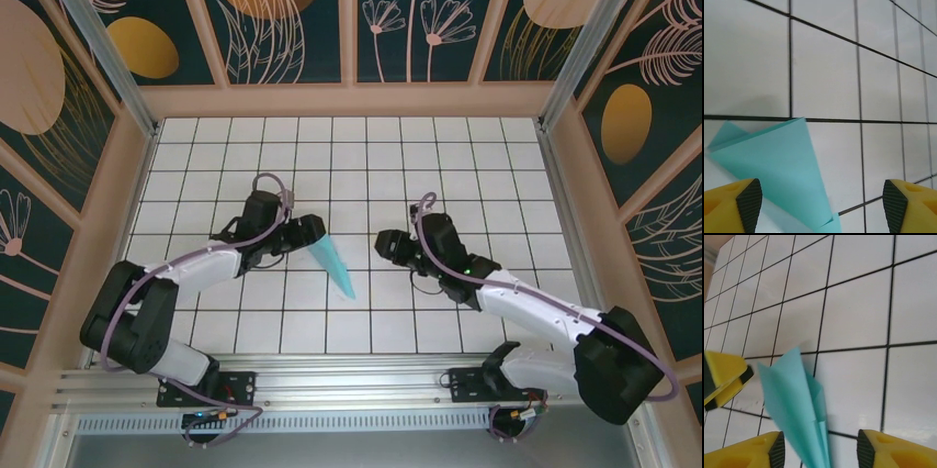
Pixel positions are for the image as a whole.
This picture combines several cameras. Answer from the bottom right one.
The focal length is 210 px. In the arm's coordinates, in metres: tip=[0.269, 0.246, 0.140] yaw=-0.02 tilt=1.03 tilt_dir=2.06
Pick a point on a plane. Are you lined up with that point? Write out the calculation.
Plane: pixel (796, 407)
Going straight down, the gripper lands at: (914, 442)
Offset right in the picture ≈ -0.125 m
Offset up in the picture ≈ 0.046 m
Picture right, in the arm's axes = (cos(yaw), sin(yaw)) = (cos(-0.02), sin(-0.02)) = (1.000, -0.020)
Picture up, in the arm's axes = (-sin(yaw), cos(yaw)) = (0.020, 1.000)
Move = offset right · picture right + offset up · picture up = -0.125 · (1.000, -0.020) + 0.046 · (0.020, 1.000) = (-0.124, 0.049) m
Goal = tip + move = (0.269, 0.246) + (-0.124, 0.049) = (0.145, 0.295) m
Length of the move = √((-0.124)² + 0.049²) = 0.133 m
Lined up (within 0.02 m)? 0.133 ≥ 0.02, so no
